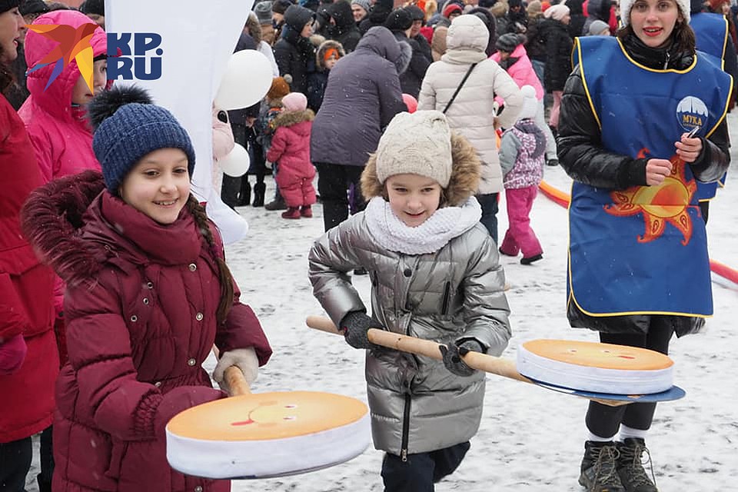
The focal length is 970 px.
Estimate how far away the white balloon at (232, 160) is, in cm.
583.6
